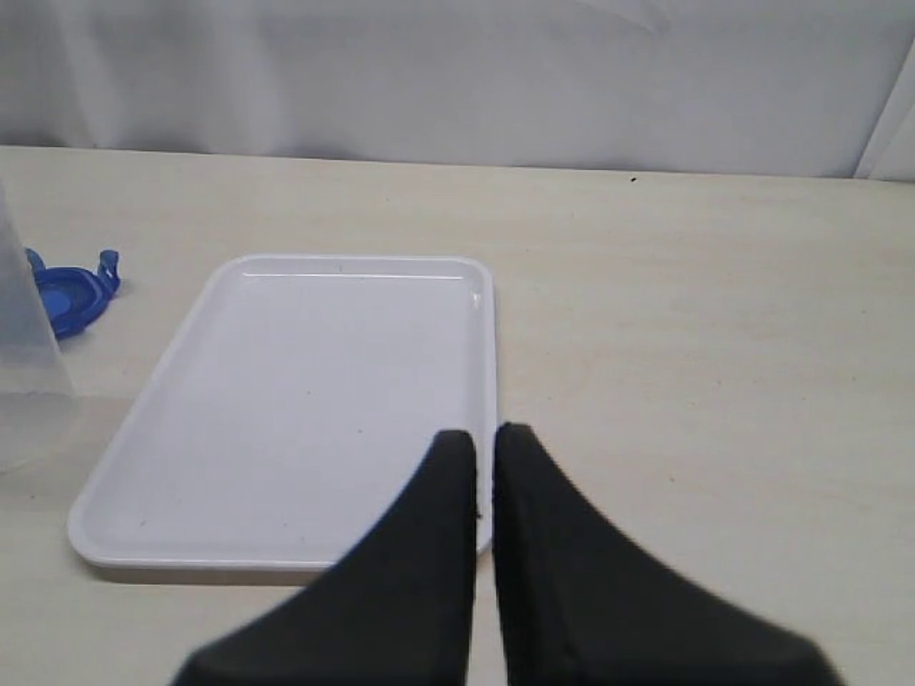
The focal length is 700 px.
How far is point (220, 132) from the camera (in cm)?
73.7
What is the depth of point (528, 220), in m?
0.61
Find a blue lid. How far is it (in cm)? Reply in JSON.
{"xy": [75, 293], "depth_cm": 50.2}
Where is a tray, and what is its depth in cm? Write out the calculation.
Position in the image: (296, 399)
Opposite edges: (131, 410), (497, 416)
Apparent size = √((497 − 131)² + (416 − 410)²) = 366 px
Physical size ≈ 20.0 cm
Depth = focal length × physical size / apparent size = 700 × 20.0 / 366 = 38.3 cm
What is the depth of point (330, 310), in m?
0.49
